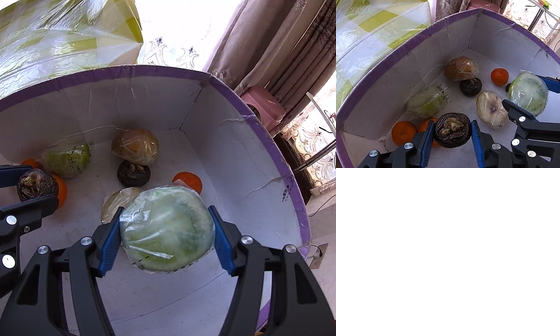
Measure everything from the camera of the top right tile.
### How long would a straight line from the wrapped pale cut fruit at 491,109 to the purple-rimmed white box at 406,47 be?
0.151 meters

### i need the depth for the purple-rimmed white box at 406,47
0.114 meters

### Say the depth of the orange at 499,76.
0.222 meters

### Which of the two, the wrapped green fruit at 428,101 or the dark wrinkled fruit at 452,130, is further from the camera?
the wrapped green fruit

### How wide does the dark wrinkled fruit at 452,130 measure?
0.034 meters

